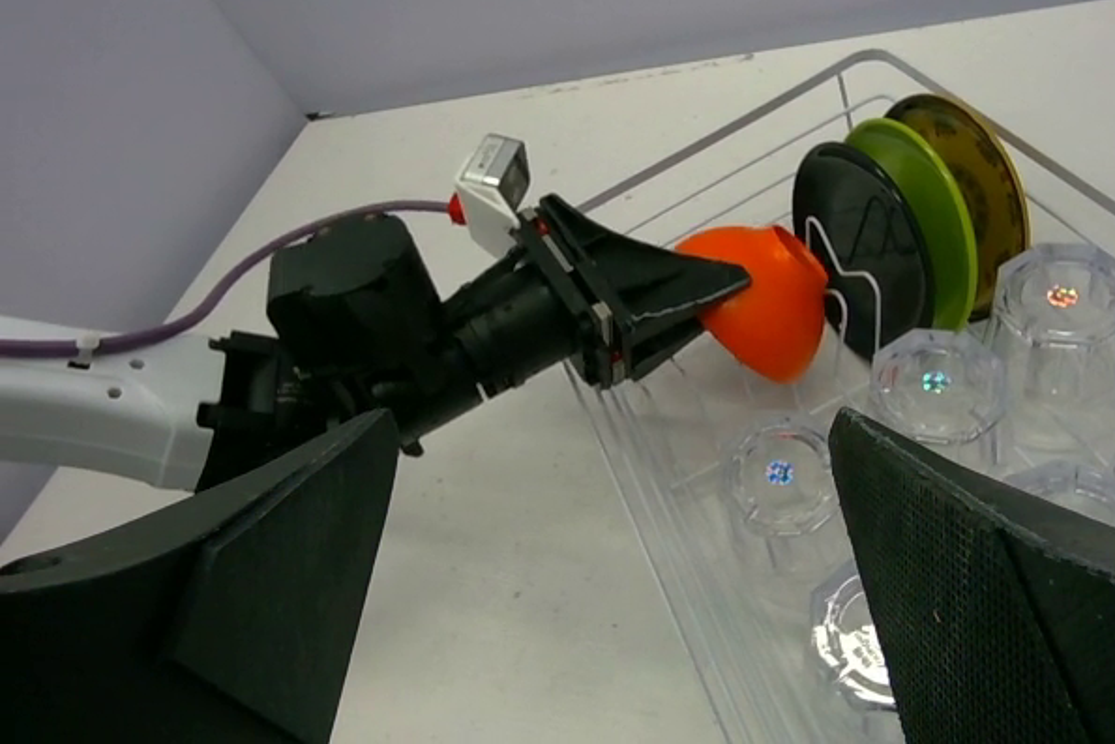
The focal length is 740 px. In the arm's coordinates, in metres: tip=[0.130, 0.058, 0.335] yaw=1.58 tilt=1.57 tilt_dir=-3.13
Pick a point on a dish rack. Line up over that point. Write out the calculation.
Dish rack: at (668, 430)
Going straight down, the gripper lands at: (837, 711)
Gap right in the image ≈ -0.086 m
Gap up in the image ≈ 0.189 m
Image right, in the arm's axes = (cos(yaw), sin(yaw)) = (cos(1.58), sin(1.58)) = (-0.009, 1.000)
Image up, in the arm's axes = (-sin(yaw), cos(yaw)) = (-1.000, -0.009)
Move = gap right × image right + gap up × image up = -0.086 × (-0.009, 1.000) + 0.189 × (-1.000, -0.009) = (-0.188, -0.088) m
Goal = tip + move = (0.130, 0.058) + (-0.188, -0.088) = (-0.058, -0.030) m
Length of the move = √((-0.188)² + (-0.088)²) = 0.208 m
Lined up already (within 0.02 m)? 0.208 ≥ 0.02, so no
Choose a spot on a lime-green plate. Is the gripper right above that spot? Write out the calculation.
Lime-green plate: at (922, 177)
Going straight down, the gripper lands at: (837, 711)
Gap right in the image ≈ 0.111 m
Gap up in the image ≈ 0.246 m
Image right, in the arm's axes = (cos(yaw), sin(yaw)) = (cos(1.58), sin(1.58)) = (-0.009, 1.000)
Image up, in the arm's axes = (-sin(yaw), cos(yaw)) = (-1.000, -0.009)
Move = gap right × image right + gap up × image up = 0.111 × (-0.009, 1.000) + 0.246 × (-1.000, -0.009) = (-0.247, 0.109) m
Goal = tip + move = (0.130, 0.058) + (-0.247, 0.109) = (-0.117, 0.167) m
Length of the move = √((-0.247)² + 0.109²) = 0.270 m
Lined up (within 0.02 m)? 0.270 ≥ 0.02, so no
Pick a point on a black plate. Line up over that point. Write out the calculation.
Black plate: at (844, 190)
Going straight down, the gripper lands at: (837, 711)
Gap right in the image ≈ 0.068 m
Gap up in the image ≈ 0.264 m
Image right, in the arm's axes = (cos(yaw), sin(yaw)) = (cos(1.58), sin(1.58)) = (-0.009, 1.000)
Image up, in the arm's axes = (-sin(yaw), cos(yaw)) = (-1.000, -0.009)
Move = gap right × image right + gap up × image up = 0.068 × (-0.009, 1.000) + 0.264 × (-1.000, -0.009) = (-0.265, 0.066) m
Goal = tip + move = (0.130, 0.058) + (-0.265, 0.066) = (-0.135, 0.124) m
Length of the move = √((-0.265)² + 0.066²) = 0.273 m
Lined up already (within 0.02 m)? 0.273 ≥ 0.02, so no
